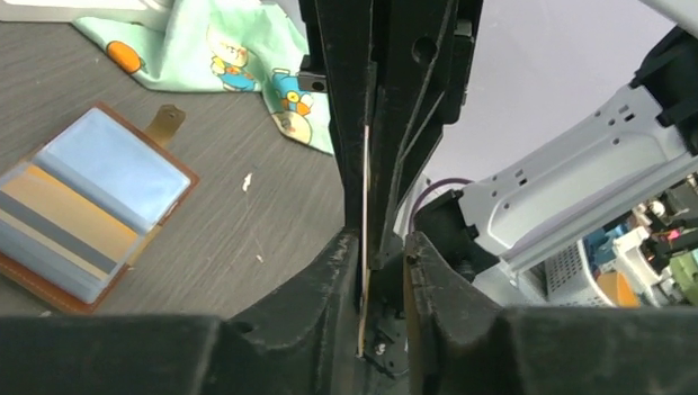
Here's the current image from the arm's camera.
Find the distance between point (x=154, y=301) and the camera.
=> Around 37.3 cm.
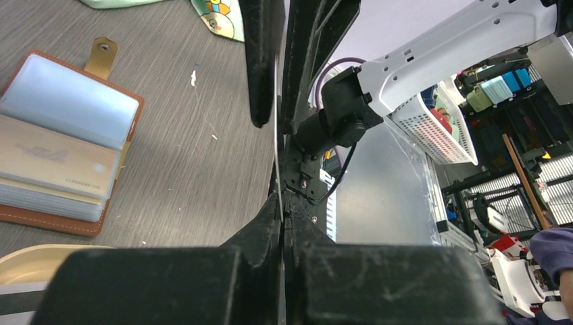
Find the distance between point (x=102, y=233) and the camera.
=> Around 25.3 cm.
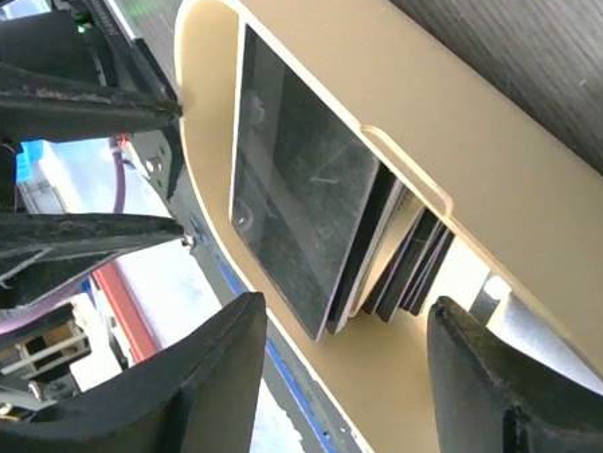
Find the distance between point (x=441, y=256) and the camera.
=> Around 16.7 cm.
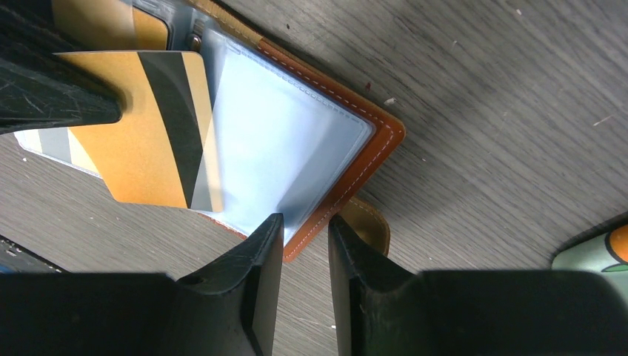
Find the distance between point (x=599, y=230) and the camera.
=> Around 11.8 cm.
